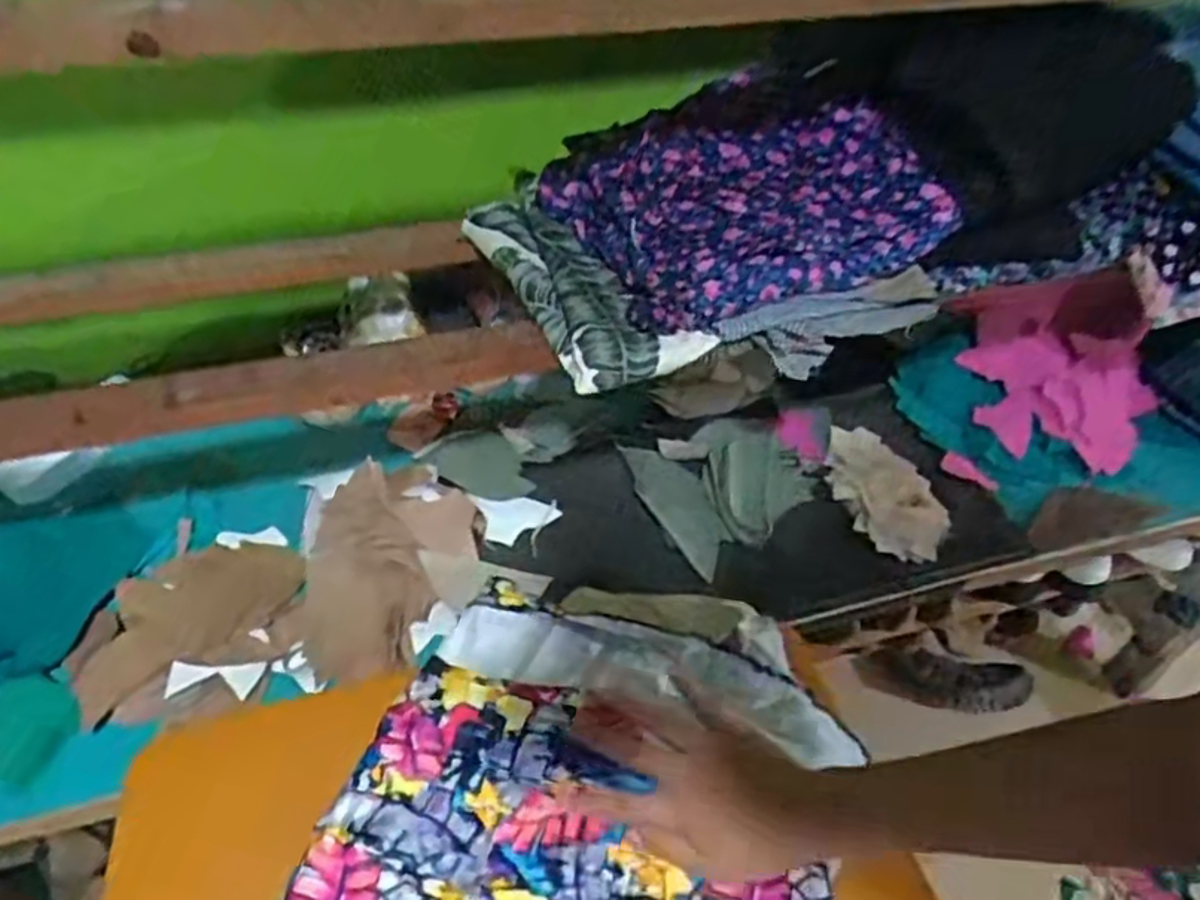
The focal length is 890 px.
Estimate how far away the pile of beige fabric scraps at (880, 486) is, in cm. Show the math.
Edge pixels: (830, 428), (947, 537)
Actual size ≈ 15.7 cm
Apparent size = √((947 - 830)² + (537 - 428)²) = 160 px
Distance from the camera = focal length · actual size / apparent size = 890 · 15.7 / 160 = 87.3 cm
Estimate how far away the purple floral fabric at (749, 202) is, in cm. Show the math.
Edge pixels: (534, 194), (963, 223)
Actual size ≈ 32.8 cm
Apparent size = √((963 - 534)² + (223 - 194)²) = 430 px
Distance from the camera = focal length · actual size / apparent size = 890 · 32.8 / 430 = 67.9 cm
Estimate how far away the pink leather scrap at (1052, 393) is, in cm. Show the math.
Edge pixels: (957, 364), (1153, 392)
Actual size ≈ 21.8 cm
Apparent size = √((1153 - 957)² + (392 - 364)²) = 198 px
Distance from the camera = focal length · actual size / apparent size = 890 · 21.8 / 198 = 98.0 cm
